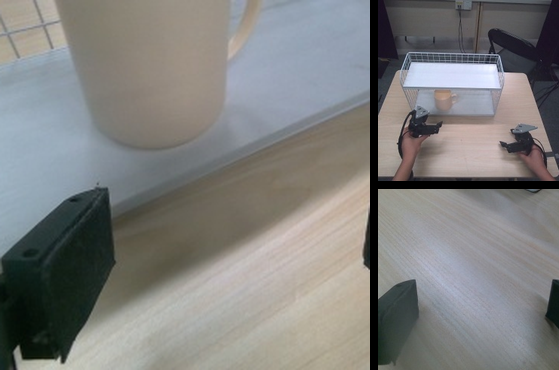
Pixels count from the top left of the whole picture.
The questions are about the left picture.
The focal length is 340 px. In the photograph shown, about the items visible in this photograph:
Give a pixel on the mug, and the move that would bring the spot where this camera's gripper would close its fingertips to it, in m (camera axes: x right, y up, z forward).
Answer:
[148,70], offset (-0.033, 0.060, 0.042)

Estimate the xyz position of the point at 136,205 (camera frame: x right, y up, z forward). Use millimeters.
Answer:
(-27, -12, 187)

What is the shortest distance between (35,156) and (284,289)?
0.15 meters

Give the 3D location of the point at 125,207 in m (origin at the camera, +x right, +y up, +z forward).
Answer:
(-0.032, -0.012, 0.183)

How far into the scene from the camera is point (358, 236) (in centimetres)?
18.1

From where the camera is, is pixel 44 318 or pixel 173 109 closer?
pixel 44 318

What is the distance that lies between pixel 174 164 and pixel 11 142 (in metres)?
0.10

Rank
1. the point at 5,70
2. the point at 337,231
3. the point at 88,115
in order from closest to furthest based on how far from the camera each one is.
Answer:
the point at 337,231 → the point at 88,115 → the point at 5,70

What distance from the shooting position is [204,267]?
0.17m

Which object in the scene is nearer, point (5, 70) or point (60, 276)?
point (60, 276)

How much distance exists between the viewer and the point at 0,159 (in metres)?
0.20

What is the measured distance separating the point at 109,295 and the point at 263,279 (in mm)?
77

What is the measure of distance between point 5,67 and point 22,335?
233 mm

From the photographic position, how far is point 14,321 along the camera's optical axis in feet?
0.22

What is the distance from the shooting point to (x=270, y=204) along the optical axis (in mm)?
194

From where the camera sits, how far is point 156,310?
0.16 m

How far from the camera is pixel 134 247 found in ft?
0.59

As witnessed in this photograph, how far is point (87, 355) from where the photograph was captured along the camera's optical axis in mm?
151
